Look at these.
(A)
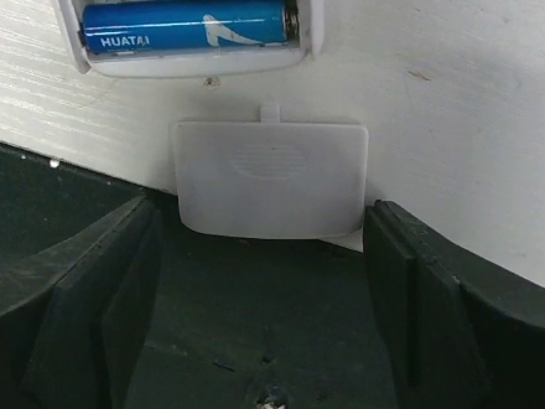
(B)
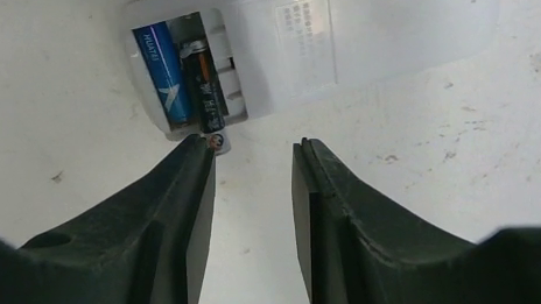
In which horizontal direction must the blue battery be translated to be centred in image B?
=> right
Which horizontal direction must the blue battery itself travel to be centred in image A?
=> right
